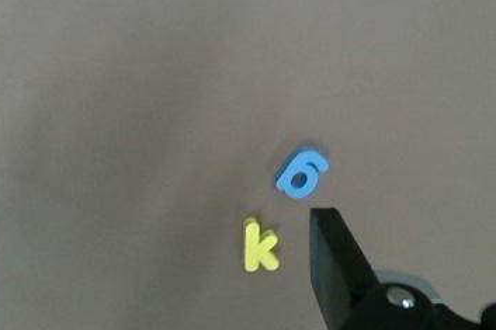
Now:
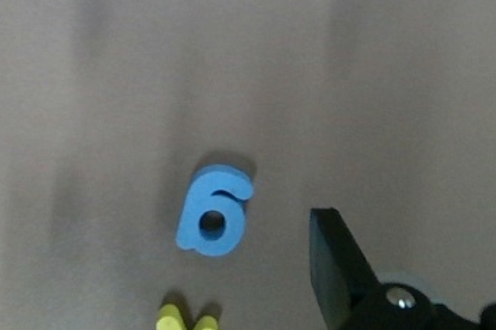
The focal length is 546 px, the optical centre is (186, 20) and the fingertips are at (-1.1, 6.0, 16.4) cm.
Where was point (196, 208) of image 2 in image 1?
[293, 169]
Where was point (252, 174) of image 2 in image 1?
[329, 158]
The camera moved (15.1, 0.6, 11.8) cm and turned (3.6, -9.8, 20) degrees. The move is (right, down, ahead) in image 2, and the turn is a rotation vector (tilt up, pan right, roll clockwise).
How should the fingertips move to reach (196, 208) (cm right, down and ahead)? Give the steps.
In image 1: (293, 169)
Lens distortion: small
Without the rotation = (293, 169) rotated by (-3.6, 9.8, -20) degrees = (451, 149)
Shift in x = 451 - 196 = 255 px
Pixels from centre = 451 - 186 = 265 px
Depth = (focal length × move right - pixels from centre × move ahead) / shift = (546 × 15.1 - 265 × 11.8) / 255 = (8244.6 - 3127) / 255 = 5117.6 / 255 = 20.1 cm
Right of the camera = (x - centre x) × depth / focal length = (196 - 186) × 20.1 / 546 = 0.4 cm
Down from the camera = (y - centre y) × depth / focal length = (208 - 20) × 20.1 / 546 = 6.9 cm
Offset = (right, down, depth) - fingertips = (0.4, 6.9, 20.1) - (-1.1, 6.0, 16.4) = (1.5, 0.9, 3.7) cm
Between the fingers? no
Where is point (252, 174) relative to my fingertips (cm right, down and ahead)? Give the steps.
In image 1: (329, 158)
Lens distortion: small
Without the rotation = (329, 158) rotated by (-3.6, 9.8, -20) degrees = (485, 126)
Shift in x = 485 - 252 = 233 px
Pixels from centre = 485 - 186 = 299 px
Depth = (focal length × move right - pixels from centre × move ahead) / shift = (546 × 15.1 - 299 × 11.8) / 233 = (8244.6 - 3528.2) / 233 = 4716.4 / 233 = 20.2 cm
Right of the camera = (x - centre x) × depth / focal length = (252 - 186) × 20.2 / 546 = 2.4 cm
Down from the camera = (y - centre y) × depth / focal length = (174 - 20) × 20.2 / 546 = 5.7 cm
Offset = (right, down, depth) - fingertips = (2.4, 5.7, 20.2) - (-1.1, 6.0, 16.4) = (3.5, -0.3, 3.8) cm
Between the fingers? no
